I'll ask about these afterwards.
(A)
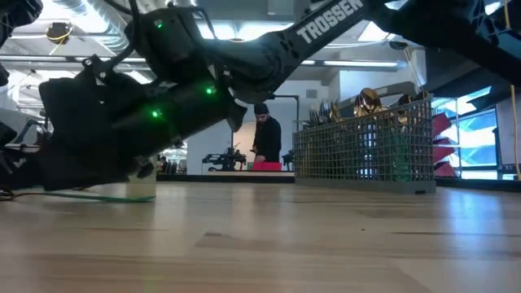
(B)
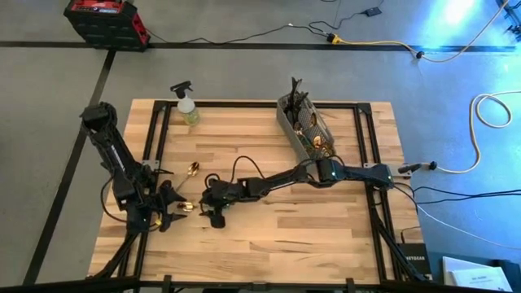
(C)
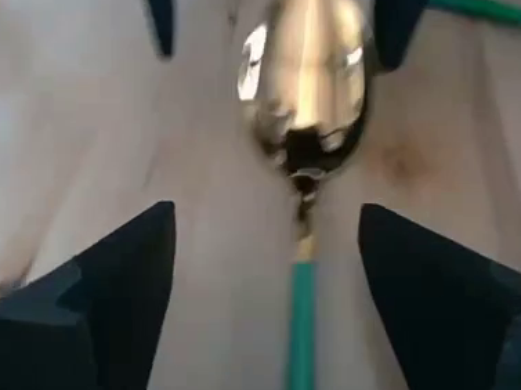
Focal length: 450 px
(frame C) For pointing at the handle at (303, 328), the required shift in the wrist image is down.
